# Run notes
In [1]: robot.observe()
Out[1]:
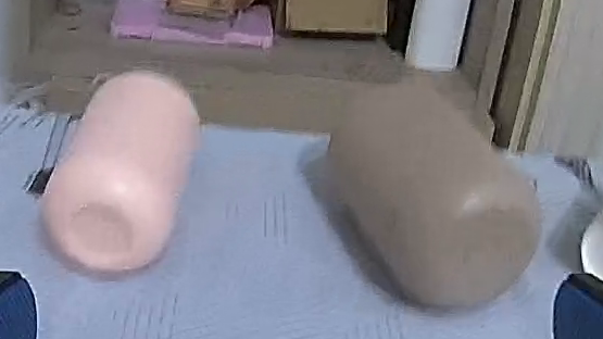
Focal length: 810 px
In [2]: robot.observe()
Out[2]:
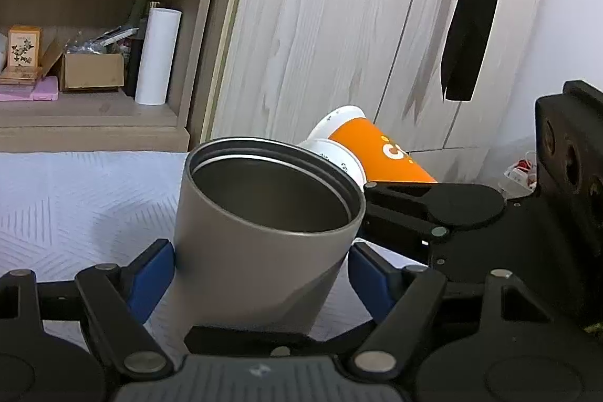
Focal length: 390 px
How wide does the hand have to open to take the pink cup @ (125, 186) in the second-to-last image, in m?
Roughly 0.057 m.
